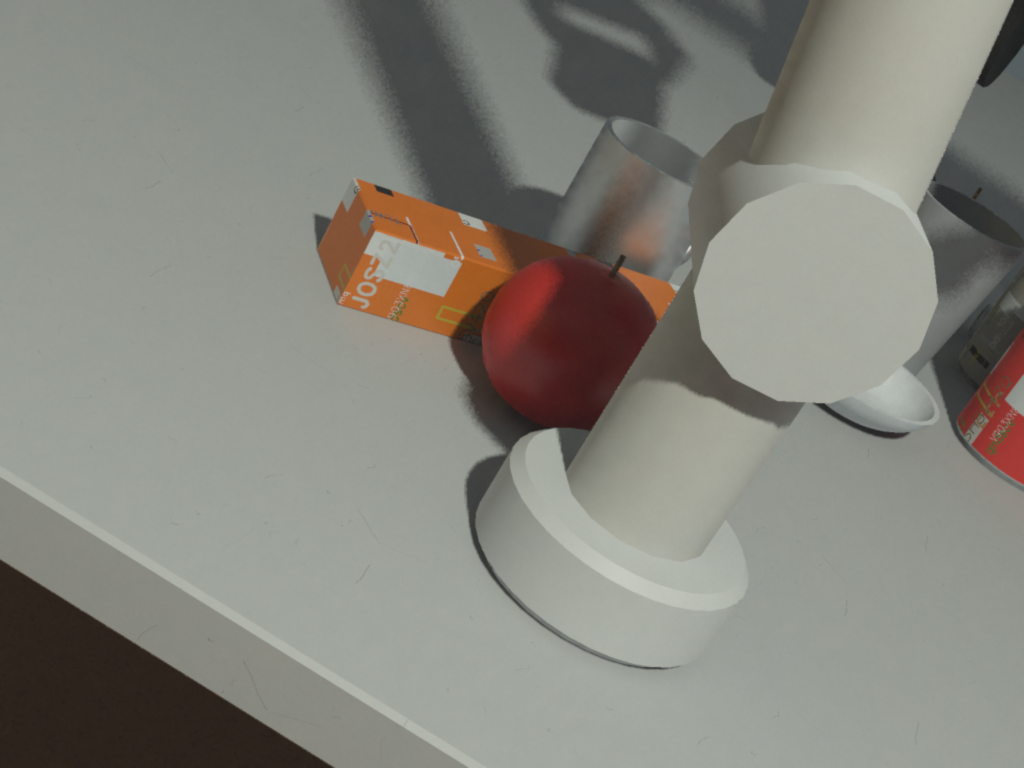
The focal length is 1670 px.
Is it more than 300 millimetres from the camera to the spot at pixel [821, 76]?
Yes.
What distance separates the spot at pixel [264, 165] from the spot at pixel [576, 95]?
396 millimetres.
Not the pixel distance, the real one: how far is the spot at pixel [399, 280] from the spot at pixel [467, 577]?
169 millimetres.
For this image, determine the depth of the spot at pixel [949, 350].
1061 millimetres.
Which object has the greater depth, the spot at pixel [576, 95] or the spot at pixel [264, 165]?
The spot at pixel [576, 95].
